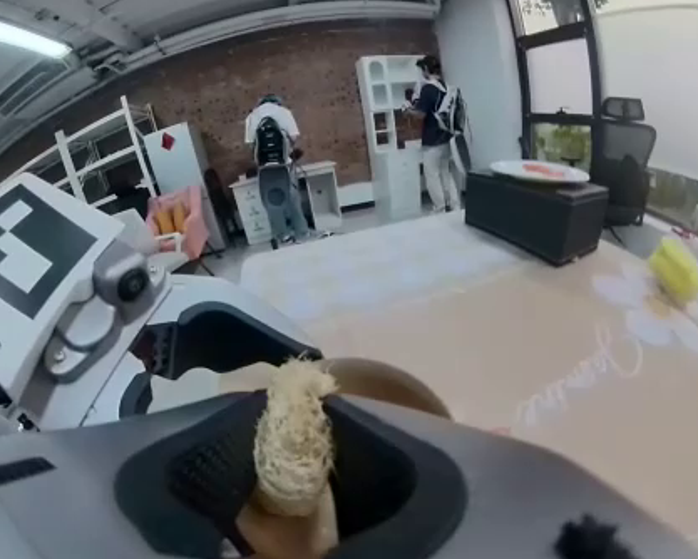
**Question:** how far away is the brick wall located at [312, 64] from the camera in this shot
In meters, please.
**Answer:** approx. 2.514 meters

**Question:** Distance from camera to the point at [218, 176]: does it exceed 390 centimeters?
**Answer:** no

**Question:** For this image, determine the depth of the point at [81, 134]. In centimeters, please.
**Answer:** approx. 155.1 centimeters

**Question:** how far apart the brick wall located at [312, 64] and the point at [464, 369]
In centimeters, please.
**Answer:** approx. 361.2 centimeters

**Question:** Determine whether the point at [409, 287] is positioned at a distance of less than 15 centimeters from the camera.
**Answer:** no

